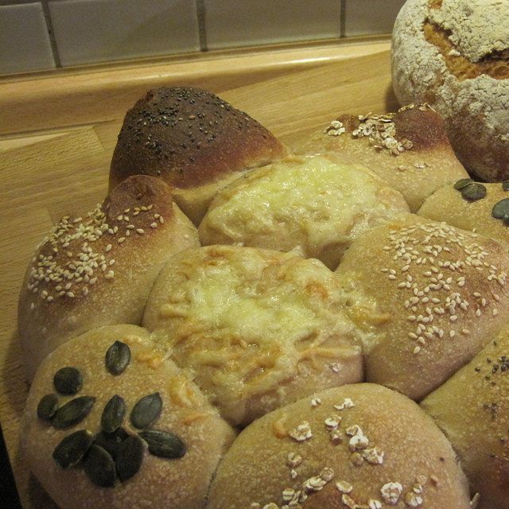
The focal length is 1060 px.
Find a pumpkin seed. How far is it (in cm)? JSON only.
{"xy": [163, 444], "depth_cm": 29.5}
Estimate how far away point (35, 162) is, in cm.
44.0
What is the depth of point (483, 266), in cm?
33.8
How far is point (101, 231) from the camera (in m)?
0.343
